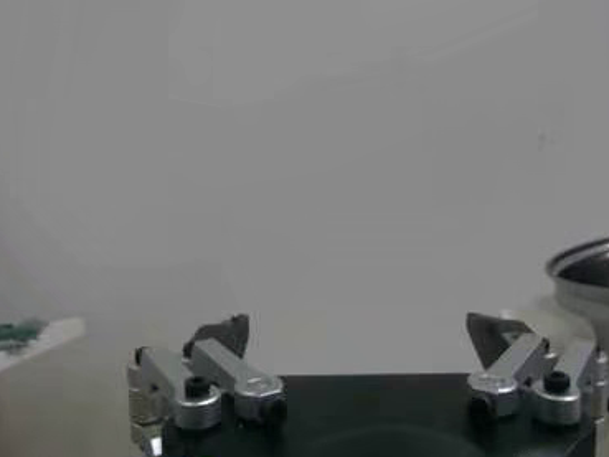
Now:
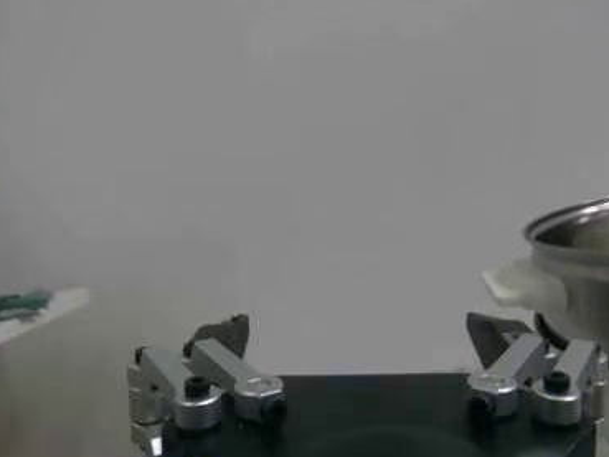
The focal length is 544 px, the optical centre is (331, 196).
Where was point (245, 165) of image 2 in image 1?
[250, 192]
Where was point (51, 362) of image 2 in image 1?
[46, 393]
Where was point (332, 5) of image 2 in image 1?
[342, 29]
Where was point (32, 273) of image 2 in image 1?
[29, 299]
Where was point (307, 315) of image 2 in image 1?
[312, 350]
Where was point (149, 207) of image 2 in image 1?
[151, 233]
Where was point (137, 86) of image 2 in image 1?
[142, 109]
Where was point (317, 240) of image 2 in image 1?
[324, 270]
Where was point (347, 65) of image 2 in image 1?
[357, 89]
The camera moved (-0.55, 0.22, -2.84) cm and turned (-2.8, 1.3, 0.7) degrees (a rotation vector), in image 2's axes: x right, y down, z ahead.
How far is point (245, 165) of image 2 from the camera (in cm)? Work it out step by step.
Match in image 1: (250, 192)
Lens distortion: small
With the camera's turn undone = (250, 192) rotated by (2.8, -1.3, -0.7) degrees = (237, 166)
Shift in x = 237 - 245 = -8 px, too small to triangulate
Depth: about 73.0 cm
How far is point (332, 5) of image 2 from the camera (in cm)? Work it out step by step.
Match in image 1: (342, 29)
Lens distortion: small
With the camera's turn undone = (342, 29) rotated by (2.8, -1.3, -0.7) degrees = (327, -1)
Shift in y = -1 - 5 = -6 px, too small to triangulate
Depth: about 70.0 cm
